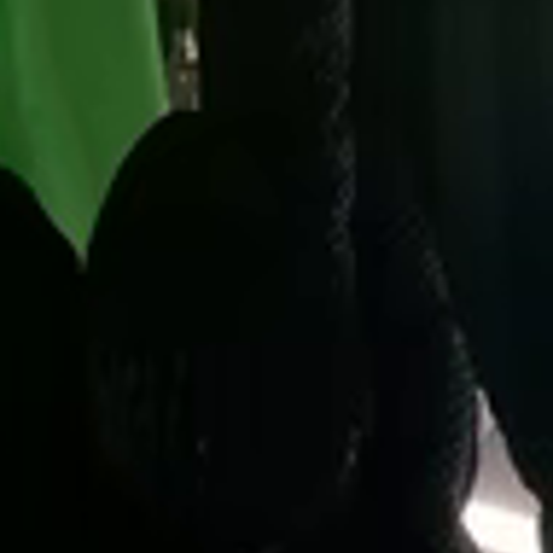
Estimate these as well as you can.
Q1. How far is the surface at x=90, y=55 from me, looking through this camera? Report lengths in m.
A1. 1.36 m.

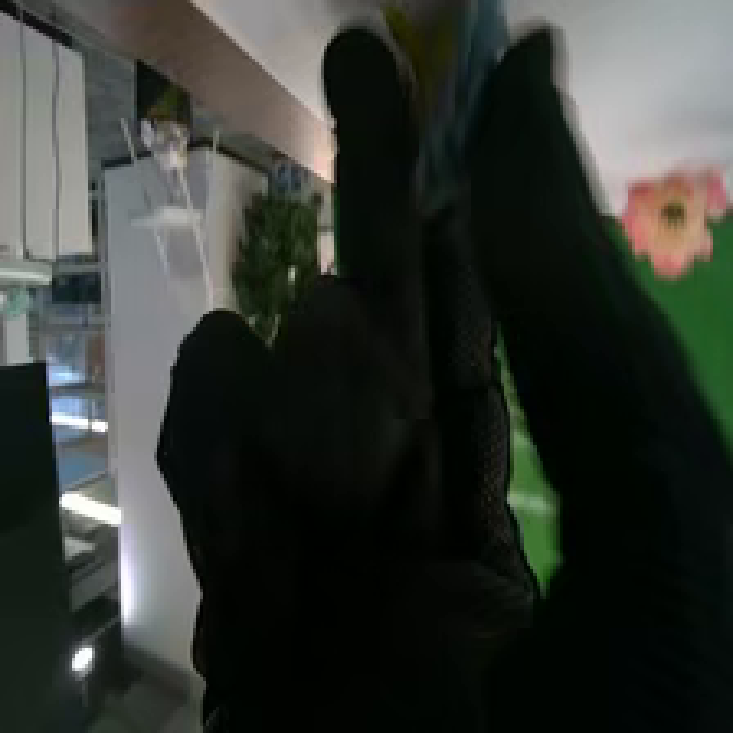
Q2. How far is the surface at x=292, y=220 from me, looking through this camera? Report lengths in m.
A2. 2.82 m.

